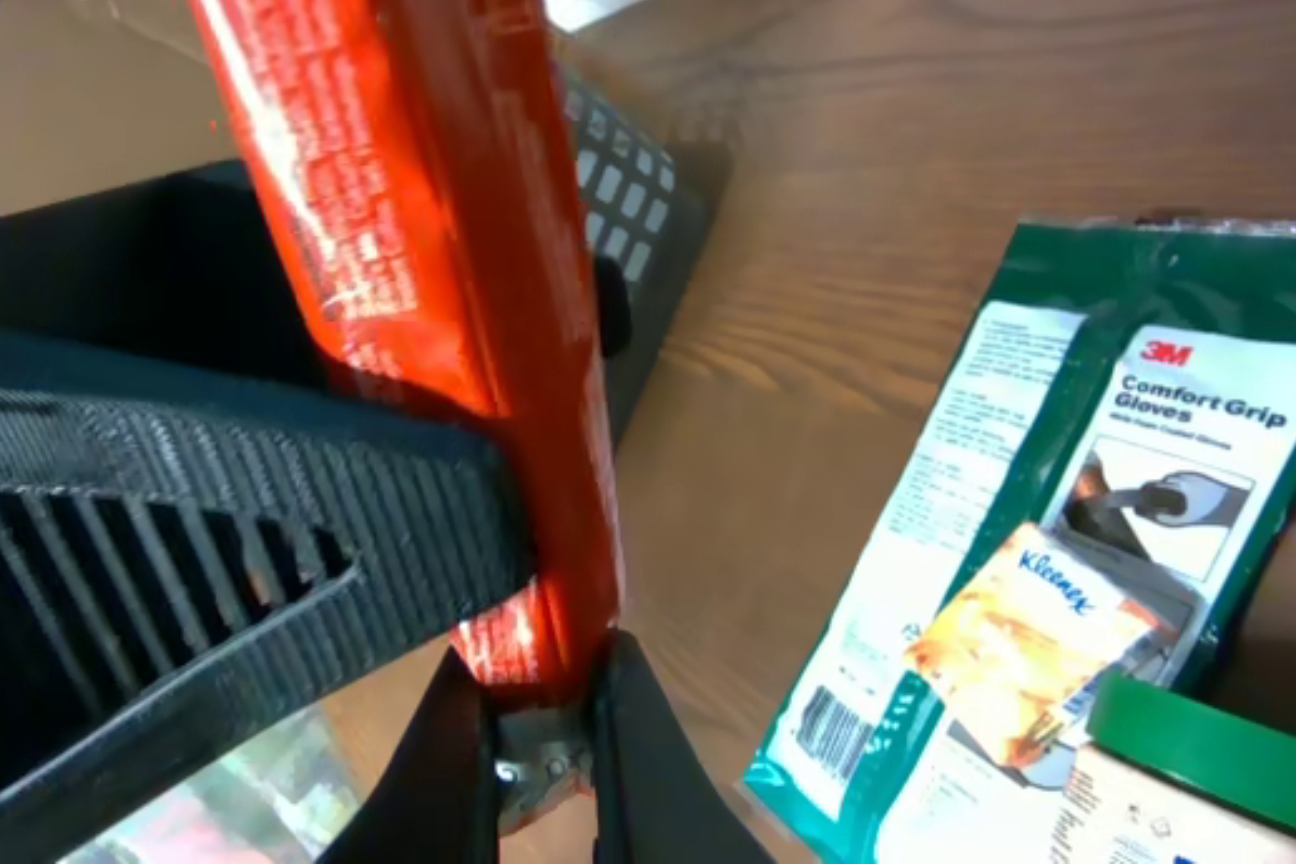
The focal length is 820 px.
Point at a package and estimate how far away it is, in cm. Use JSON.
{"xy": [1131, 420], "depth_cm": 30.6}
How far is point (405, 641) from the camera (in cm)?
7.2
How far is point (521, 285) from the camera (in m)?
0.068
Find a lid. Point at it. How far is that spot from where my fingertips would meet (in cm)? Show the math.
Where the fingertips would meet: at (528, 707), depth ≈ 9.5 cm
Lid: at (1254, 767), depth ≈ 21.4 cm
Ahead = object depth - fingertip depth = 21.4 - 9.5 = 11.9 cm
Right of the fingertips ≈ 19.2 cm
Down from the fingertips ≈ 6.0 cm
Total distance = √(ahead² + right² + down²) = √(11.9² + 19.2² + 6.0²) = 23.4 cm
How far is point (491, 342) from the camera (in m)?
0.067
